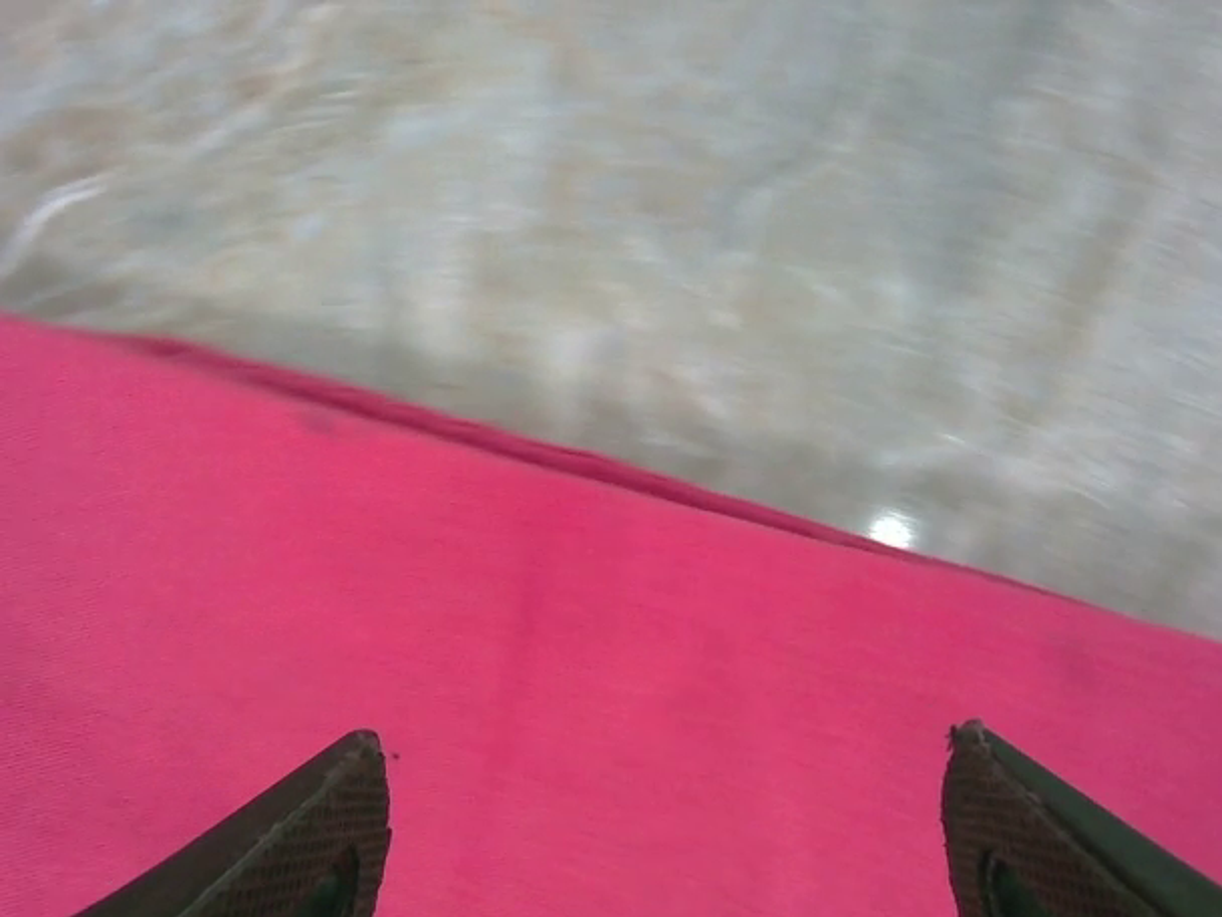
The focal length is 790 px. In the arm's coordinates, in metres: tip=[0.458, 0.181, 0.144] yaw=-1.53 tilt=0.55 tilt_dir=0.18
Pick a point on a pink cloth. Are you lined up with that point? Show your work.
Pink cloth: pixel (603, 704)
Spot straight below the gripper: (702, 651)
Offset right in the picture ≈ -0.029 m
Offset up in the picture ≈ -0.015 m
Picture right, in the arm's axes = (cos(yaw), sin(yaw)) = (cos(-1.53), sin(-1.53)) = (0.041, -0.999)
Picture up, in the arm's axes = (-sin(yaw), cos(yaw)) = (0.999, 0.041)
Move = offset right × picture right + offset up × picture up = -0.029 × (0.041, -0.999) + (-0.015) × (0.999, 0.041) = (-0.016, 0.028) m
Target = tip + move = (0.458, 0.181) + (-0.016, 0.028) = (0.442, 0.209) m
Length of the move = √((-0.016)² + 0.028²) = 0.032 m
Lined up (within 0.02 m)? 0.032 ≥ 0.02, so no
